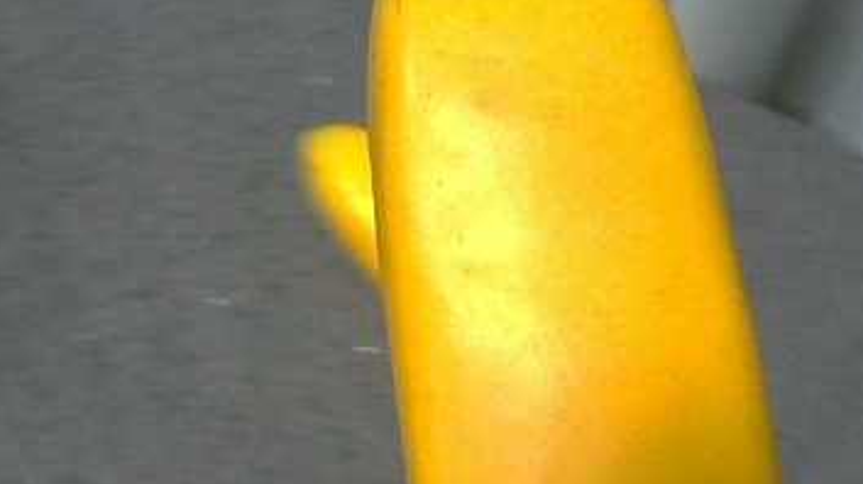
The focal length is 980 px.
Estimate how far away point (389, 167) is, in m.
0.084
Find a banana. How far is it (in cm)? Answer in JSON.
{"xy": [568, 404], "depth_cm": 7.3}
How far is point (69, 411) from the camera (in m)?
0.293
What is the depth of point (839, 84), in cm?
41.9
